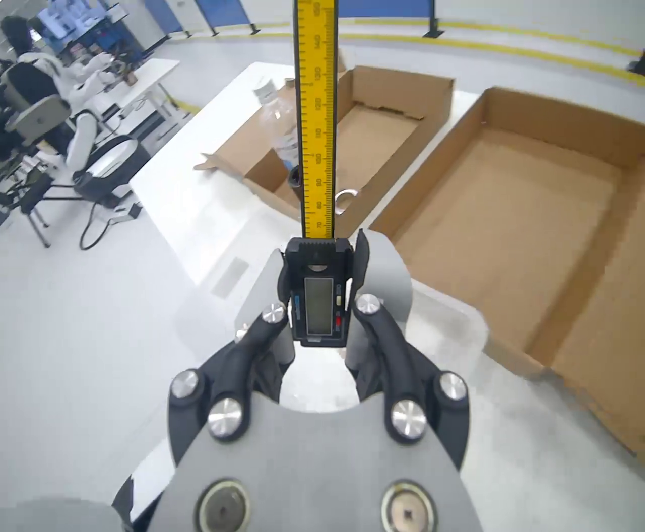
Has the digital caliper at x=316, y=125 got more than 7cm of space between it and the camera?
Yep
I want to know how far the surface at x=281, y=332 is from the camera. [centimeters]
8.6cm
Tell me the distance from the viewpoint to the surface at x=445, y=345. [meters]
0.273m
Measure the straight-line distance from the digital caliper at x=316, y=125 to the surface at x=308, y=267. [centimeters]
6.2cm
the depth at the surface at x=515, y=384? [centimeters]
23.6cm
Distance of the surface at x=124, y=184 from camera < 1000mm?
Nope
